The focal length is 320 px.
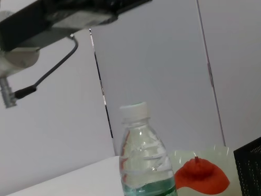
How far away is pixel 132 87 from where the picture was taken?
82.1cm

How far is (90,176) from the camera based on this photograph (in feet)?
2.522

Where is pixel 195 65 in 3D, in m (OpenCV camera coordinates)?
(0.132, -0.067, 0.639)

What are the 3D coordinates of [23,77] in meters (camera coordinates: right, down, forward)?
(-0.273, -0.054, 0.822)

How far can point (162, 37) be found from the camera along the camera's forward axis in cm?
69.9

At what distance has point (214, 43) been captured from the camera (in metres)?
0.591

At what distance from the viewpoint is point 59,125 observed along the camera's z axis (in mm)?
862

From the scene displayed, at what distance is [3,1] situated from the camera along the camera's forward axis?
808 millimetres

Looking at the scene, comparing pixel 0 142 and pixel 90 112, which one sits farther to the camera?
pixel 90 112

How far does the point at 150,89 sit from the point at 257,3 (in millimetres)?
331

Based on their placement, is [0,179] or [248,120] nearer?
[248,120]

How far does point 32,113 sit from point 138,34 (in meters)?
0.338

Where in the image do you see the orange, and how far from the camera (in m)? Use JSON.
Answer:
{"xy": [201, 175], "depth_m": 0.452}

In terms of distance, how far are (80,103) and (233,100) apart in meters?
0.458

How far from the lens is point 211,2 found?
578 mm

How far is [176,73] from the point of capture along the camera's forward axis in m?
0.685

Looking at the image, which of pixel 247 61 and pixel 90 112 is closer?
pixel 247 61

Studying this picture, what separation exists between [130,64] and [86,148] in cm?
27.2
